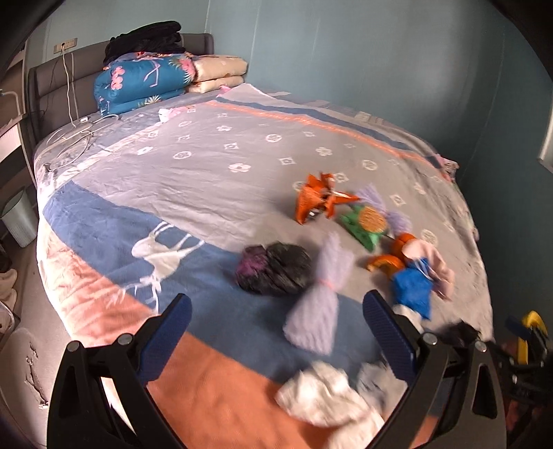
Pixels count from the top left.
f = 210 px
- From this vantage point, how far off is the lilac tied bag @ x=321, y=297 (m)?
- roughly 0.209 m
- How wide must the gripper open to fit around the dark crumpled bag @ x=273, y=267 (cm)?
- roughly 8.0 cm
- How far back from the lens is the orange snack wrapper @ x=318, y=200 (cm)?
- roughly 33.0 cm
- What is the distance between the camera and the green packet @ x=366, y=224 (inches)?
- roughly 12.5 in
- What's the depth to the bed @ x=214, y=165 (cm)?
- roughly 44.8 cm
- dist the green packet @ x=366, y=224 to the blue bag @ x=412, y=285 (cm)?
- roughly 12.2 cm
